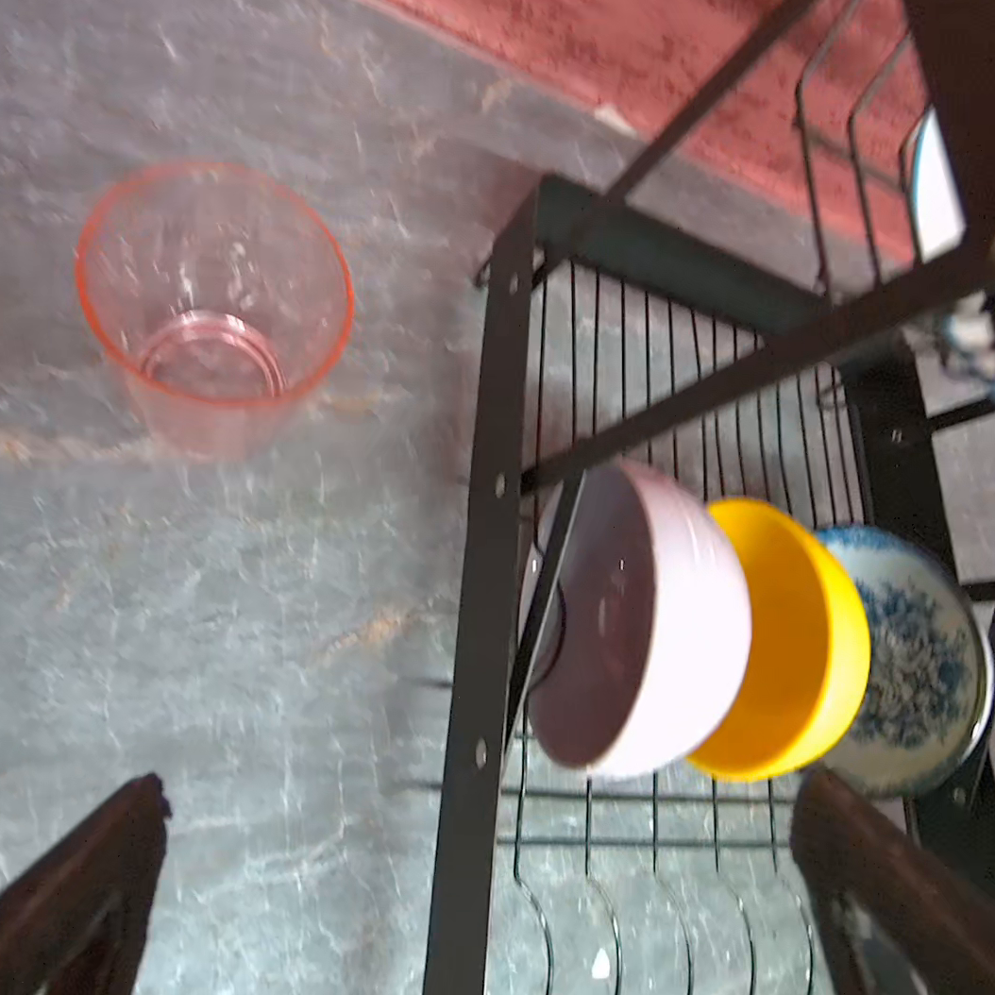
- In a left-to-right scan of the image, is the blue-white bowl at 917,730 met after or before the midpoint?
= after
- Mirror this picture across its vertical midline: is the blue-white bowl at 917,730 now right or left of centre?
= left
